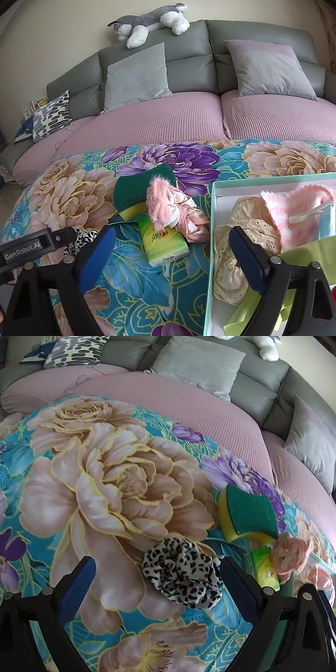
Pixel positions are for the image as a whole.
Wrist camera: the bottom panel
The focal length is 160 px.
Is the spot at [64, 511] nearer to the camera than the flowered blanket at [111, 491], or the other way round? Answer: The spot at [64, 511] is nearer.
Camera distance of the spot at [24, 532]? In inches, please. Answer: Estimated at 4.7 inches.
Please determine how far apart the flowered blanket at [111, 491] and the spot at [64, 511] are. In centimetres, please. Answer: Roughly 6.1 centimetres.
